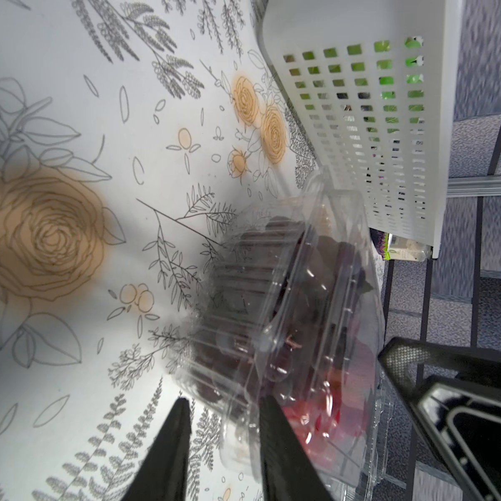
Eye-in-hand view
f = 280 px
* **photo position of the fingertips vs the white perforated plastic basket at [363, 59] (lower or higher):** lower
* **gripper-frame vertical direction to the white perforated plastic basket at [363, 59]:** up
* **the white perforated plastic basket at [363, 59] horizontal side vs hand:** right
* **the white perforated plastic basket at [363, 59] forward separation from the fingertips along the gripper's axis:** 5 in
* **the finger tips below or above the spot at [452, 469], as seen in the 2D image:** above
